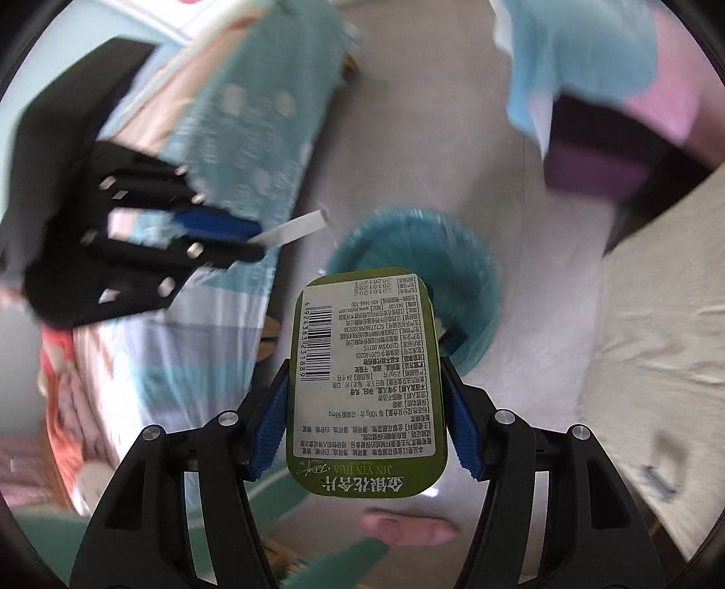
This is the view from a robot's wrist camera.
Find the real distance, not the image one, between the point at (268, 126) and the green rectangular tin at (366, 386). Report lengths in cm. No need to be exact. 62
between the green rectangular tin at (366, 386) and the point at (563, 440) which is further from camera green rectangular tin at (366, 386)
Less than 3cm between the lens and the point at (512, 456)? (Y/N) N
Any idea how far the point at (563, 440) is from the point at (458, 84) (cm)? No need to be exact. 86
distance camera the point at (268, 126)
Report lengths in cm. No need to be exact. 51
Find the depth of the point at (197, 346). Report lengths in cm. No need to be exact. 47
